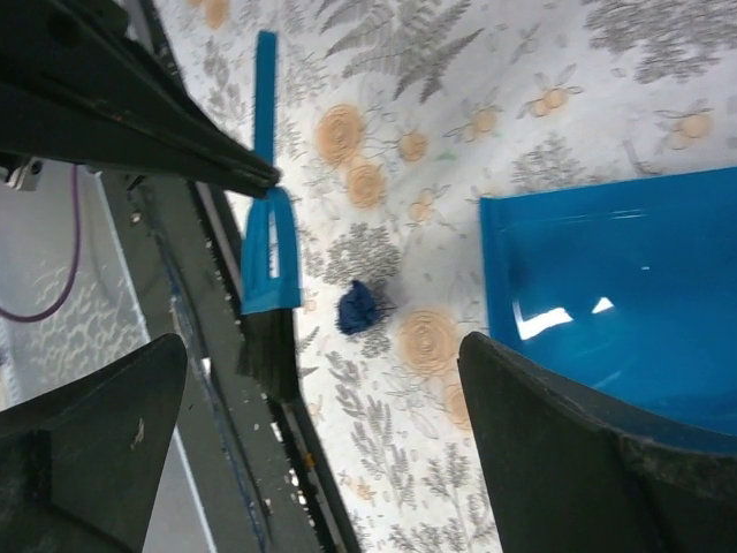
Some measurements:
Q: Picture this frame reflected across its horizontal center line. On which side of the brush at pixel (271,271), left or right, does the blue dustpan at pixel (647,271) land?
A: right
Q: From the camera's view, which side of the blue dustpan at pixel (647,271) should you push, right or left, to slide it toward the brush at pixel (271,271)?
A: right
